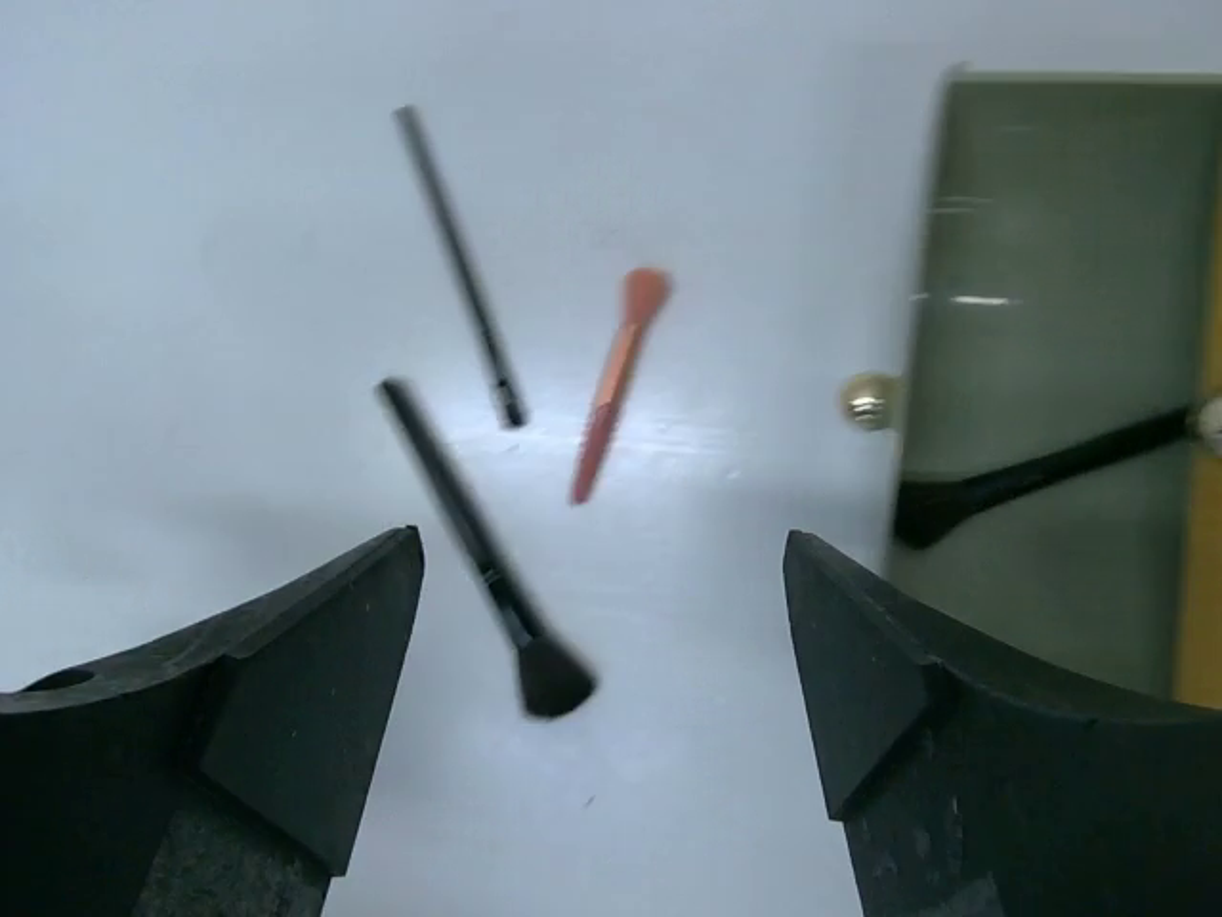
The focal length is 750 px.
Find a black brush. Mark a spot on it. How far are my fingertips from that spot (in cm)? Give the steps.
Where the fingertips would meet: at (598, 549), depth: about 14.9 cm
Black brush: at (506, 396), depth: about 37.6 cm
Forward = object depth - fingertip depth = 37.6 - 14.9 = 22.7 cm
Right of the fingertips: about -5.5 cm
Down from the fingertips: about -4.8 cm
Total distance = sqrt(forward^2 + right^2 + down^2) = sqrt(22.7^2 + (-5.5)^2 + (-4.8)^2) = 23.8 cm
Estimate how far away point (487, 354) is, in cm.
37.9
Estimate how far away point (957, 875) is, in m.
0.073
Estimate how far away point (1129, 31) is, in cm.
31.3
